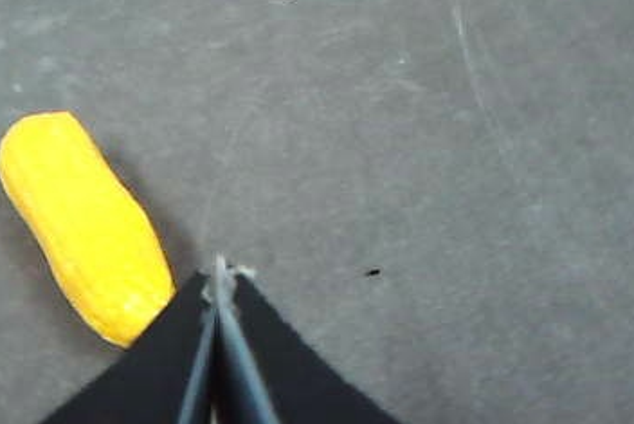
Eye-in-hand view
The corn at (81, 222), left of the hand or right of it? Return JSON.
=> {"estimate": "left"}
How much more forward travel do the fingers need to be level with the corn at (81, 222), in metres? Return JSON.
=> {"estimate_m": 0.142}
